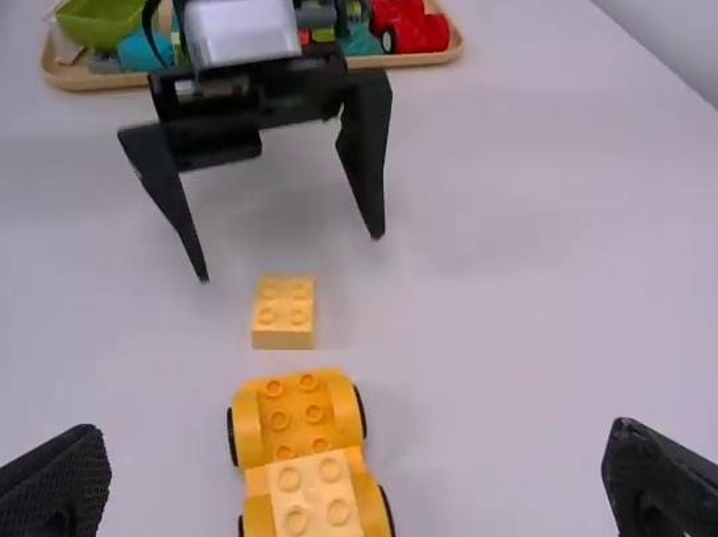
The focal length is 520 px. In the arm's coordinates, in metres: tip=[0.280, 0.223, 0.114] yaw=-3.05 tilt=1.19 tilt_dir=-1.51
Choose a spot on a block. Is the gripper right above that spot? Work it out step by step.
Block: pixel (283, 311)
Where the gripper would land: below the picture
Offset right in the picture ≈ -0.029 m
Offset up in the picture ≈ 0.127 m
Picture right, in the arm's axes = (cos(yaw), sin(yaw)) = (cos(-3.05), sin(-3.05)) = (-0.996, -0.091)
Picture up, in the arm's axes = (-sin(yaw), cos(yaw)) = (0.091, -0.996)
Move = offset right × picture right + offset up × picture up = -0.029 × (-0.996, -0.091) + 0.127 × (0.091, -0.996) = (0.040, -0.124) m
Target = tip + move = (0.280, 0.223) + (0.040, -0.124) = (0.320, 0.099) m
Length of the move = √(0.040² + (-0.124)²) = 0.130 m
Lined up (within 0.02 m)? 0.130 ≥ 0.02, so no
